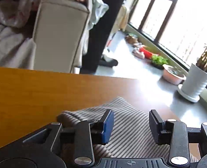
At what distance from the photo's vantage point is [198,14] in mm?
2051

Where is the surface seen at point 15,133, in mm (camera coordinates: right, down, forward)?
(-147, 82, 232)

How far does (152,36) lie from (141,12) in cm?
82.2

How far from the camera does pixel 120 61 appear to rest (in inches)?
82.46

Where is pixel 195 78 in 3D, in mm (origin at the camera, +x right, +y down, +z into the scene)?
(1008, -54, 1606)

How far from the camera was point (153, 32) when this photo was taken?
9.981 feet

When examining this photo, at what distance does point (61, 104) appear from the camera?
12.99 inches

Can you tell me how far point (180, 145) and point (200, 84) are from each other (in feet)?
6.050

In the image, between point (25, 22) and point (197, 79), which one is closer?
point (25, 22)

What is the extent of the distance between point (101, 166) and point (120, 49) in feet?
8.261

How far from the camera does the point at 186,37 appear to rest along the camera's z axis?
7.562 feet

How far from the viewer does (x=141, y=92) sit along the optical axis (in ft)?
1.570

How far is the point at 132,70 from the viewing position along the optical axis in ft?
6.440

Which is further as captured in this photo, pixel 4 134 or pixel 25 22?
pixel 25 22

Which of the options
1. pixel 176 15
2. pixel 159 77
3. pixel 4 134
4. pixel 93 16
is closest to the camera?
pixel 4 134

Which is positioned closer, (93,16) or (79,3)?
(79,3)

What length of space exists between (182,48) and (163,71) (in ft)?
2.098

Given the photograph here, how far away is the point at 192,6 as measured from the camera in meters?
2.140

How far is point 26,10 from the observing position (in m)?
0.664

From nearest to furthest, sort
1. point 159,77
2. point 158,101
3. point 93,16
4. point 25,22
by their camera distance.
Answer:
point 158,101
point 25,22
point 93,16
point 159,77

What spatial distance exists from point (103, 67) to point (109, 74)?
0.125 m

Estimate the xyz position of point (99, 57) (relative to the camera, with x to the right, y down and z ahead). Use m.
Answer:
(-0.036, -0.242, 1.477)

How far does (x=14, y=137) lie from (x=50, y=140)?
7.57 inches
